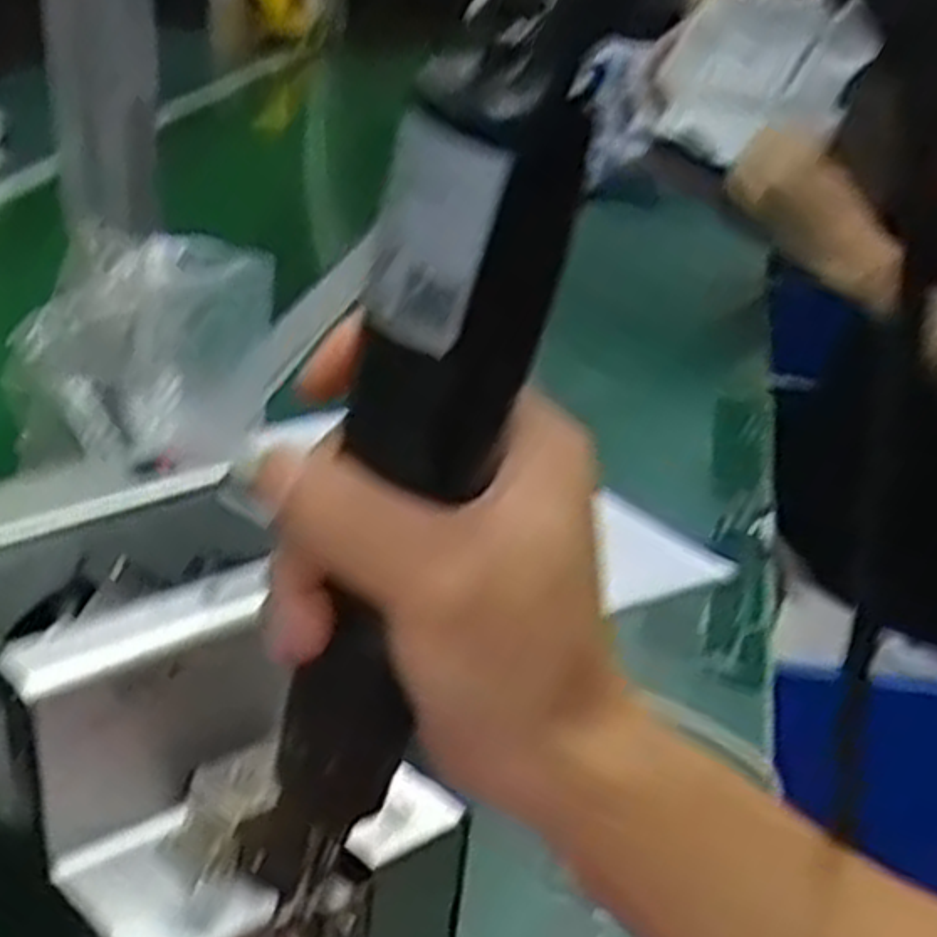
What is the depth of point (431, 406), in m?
0.30
